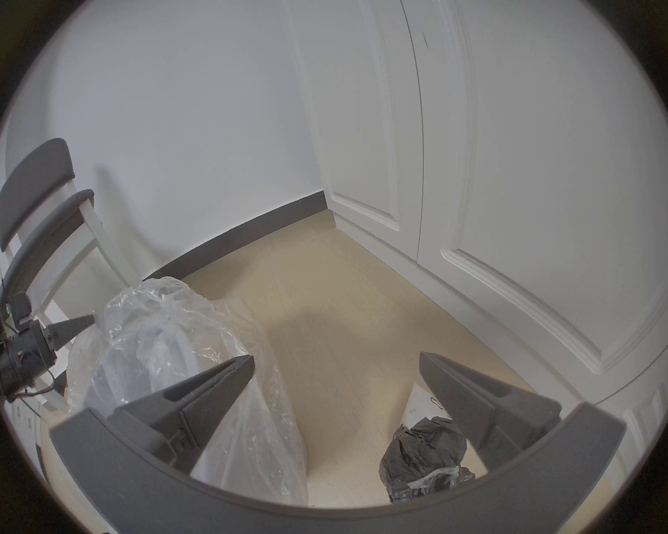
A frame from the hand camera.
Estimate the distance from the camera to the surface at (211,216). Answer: Roughly 61.5 cm.
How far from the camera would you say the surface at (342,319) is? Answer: Roughly 37.6 cm.
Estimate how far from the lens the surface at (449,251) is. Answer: Roughly 24.7 cm.
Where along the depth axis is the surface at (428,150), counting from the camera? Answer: Roughly 19.6 cm.
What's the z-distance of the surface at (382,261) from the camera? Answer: Roughly 48.4 cm.
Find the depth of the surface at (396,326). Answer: Roughly 33.5 cm.
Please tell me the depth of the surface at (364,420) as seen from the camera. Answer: Roughly 22.3 cm.
